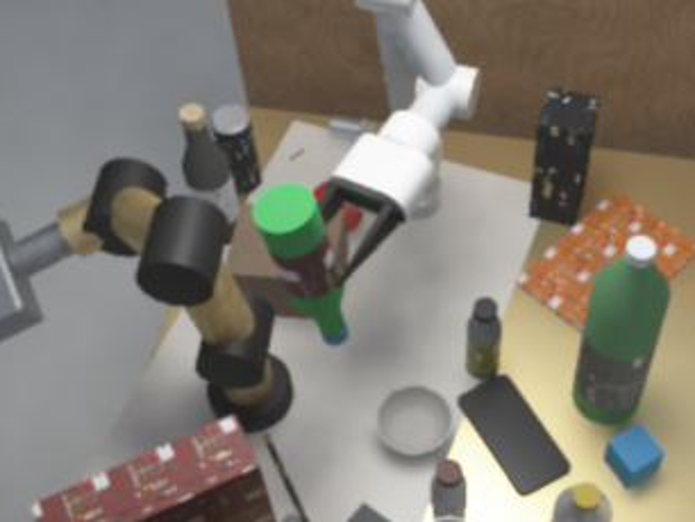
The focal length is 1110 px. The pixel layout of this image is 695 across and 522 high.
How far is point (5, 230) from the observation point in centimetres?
137.8

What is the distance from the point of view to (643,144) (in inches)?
65.75

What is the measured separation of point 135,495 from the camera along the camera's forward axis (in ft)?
3.439

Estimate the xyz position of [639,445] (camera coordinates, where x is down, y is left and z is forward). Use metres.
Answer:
(0.220, -0.346, 1.283)

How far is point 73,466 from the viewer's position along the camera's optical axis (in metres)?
2.059

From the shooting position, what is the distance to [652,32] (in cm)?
149.7

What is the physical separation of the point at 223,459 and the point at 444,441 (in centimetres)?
35.7

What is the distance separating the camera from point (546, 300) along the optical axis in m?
1.463

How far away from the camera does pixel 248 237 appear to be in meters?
1.458

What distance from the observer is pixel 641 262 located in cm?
113.0

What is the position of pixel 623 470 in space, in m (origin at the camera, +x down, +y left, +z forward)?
(0.250, -0.327, 1.285)
